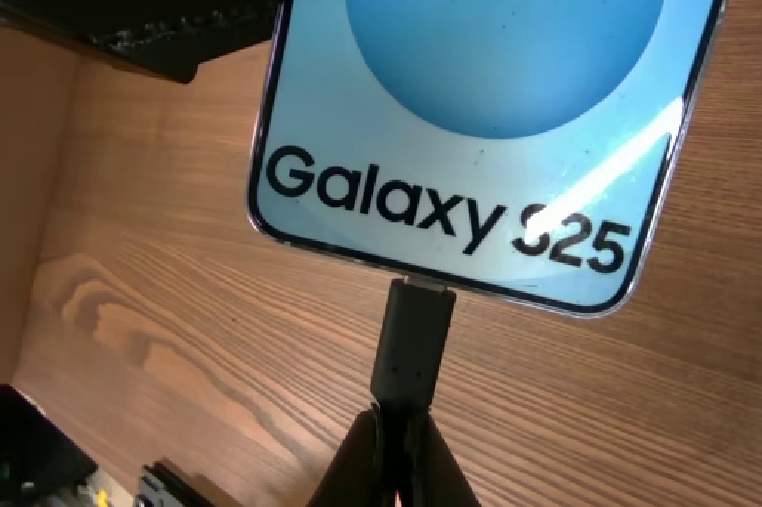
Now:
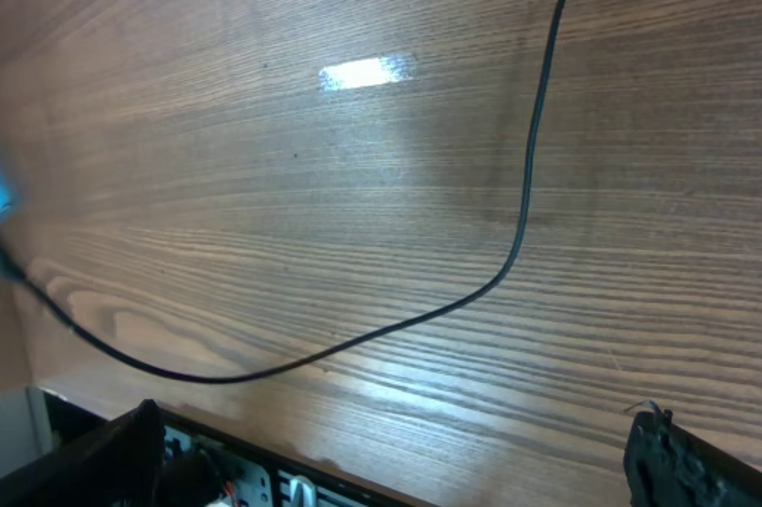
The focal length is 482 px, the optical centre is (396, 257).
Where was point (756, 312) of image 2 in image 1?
out of view
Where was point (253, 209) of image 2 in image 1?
[381, 293]
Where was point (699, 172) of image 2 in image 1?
out of view
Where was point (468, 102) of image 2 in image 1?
[710, 272]
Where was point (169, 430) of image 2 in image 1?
[174, 504]
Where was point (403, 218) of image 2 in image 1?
[581, 367]
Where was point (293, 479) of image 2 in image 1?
out of view
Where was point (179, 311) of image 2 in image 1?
[238, 369]
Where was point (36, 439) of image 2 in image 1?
out of view
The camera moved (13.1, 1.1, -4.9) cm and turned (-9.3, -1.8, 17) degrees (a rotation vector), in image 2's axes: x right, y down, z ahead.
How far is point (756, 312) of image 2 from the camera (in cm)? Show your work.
In image 1: out of view, so can't triangulate
Depth by eye ≈ 24.8 cm
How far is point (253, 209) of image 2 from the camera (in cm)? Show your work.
In image 1: (381, 293)
Lens distortion: small
Without the rotation = (381, 293) rotated by (9.3, 1.8, -17) degrees = (396, 216)
Shift in x = 396 − 253 = 143 px
Pixels from centre = 396 − 396 = 0 px
Depth = (focal length × move right − pixels from centre × move ahead) / shift = (482 × 13.1 − 0 × (-4.9)) / 143 = (6314.2 − 0) / 143 = 6314.2 / 143 = 44.2 cm
